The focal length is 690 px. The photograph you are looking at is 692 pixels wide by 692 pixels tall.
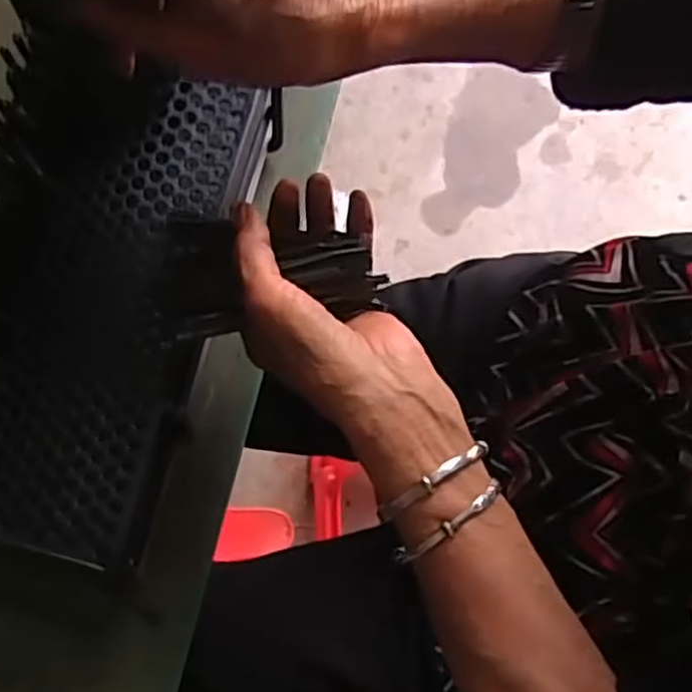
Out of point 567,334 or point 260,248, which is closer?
point 260,248

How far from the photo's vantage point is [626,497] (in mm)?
355

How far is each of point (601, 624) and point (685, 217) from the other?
987mm

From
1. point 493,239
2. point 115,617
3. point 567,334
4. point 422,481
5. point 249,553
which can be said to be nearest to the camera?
point 422,481

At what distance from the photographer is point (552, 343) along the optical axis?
450mm

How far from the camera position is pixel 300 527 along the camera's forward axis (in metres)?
1.01

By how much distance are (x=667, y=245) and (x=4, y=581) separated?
0.47 m

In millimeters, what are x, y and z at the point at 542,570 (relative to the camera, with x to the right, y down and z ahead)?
(88, 103, 316)

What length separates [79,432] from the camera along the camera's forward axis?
1.174 feet

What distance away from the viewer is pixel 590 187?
1.19m

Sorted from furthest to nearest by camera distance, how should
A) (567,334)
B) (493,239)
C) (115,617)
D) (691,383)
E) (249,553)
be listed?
(493,239)
(249,553)
(567,334)
(115,617)
(691,383)

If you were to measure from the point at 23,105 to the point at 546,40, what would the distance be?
27.0 centimetres

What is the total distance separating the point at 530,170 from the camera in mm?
1186

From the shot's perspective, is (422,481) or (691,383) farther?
(691,383)

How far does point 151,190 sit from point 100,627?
0.876 feet

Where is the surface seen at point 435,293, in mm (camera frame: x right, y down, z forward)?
(65, -37, 540)

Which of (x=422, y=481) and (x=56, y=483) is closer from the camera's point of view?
(x=422, y=481)

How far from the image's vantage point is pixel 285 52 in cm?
30.8

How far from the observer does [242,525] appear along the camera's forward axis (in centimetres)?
98.4

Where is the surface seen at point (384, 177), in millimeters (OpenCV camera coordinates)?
(56, -270, 1185)

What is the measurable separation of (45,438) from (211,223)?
0.15 meters

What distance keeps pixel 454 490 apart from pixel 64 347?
0.731 ft

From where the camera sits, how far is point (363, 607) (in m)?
0.47
